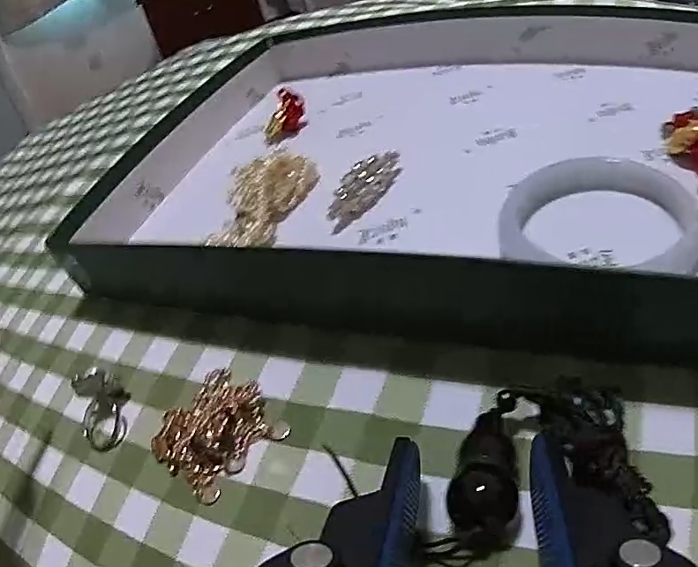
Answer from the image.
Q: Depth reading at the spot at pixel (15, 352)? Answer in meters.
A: 0.240
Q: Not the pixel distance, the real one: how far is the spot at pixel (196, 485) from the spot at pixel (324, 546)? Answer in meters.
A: 0.084
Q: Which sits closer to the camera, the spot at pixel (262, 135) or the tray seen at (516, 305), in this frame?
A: tray seen at (516, 305)
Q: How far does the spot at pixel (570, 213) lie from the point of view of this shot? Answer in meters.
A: 0.181
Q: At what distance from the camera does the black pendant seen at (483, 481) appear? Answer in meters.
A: 0.109
